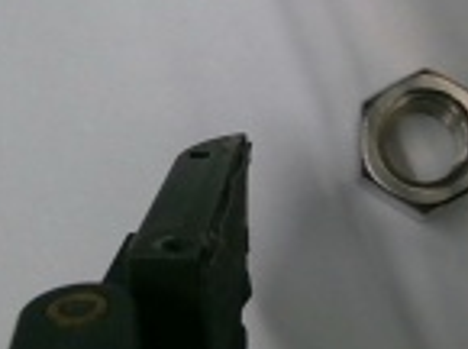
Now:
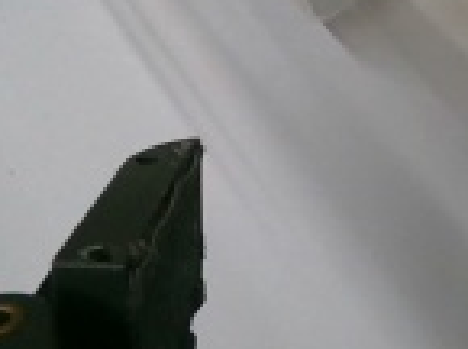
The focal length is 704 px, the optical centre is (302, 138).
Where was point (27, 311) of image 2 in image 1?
on the gripper
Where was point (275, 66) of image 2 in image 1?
out of view
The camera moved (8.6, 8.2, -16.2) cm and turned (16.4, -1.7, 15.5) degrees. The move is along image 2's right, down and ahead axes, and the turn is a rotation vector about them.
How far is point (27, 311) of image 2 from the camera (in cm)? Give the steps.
Same point in image 1: it moves with the camera, so can't triangulate
Estimated depth ≈ 6.8 cm
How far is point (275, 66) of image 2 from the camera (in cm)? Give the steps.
Same point in image 1: out of view, so can't triangulate
Estimated depth ≈ 26.0 cm
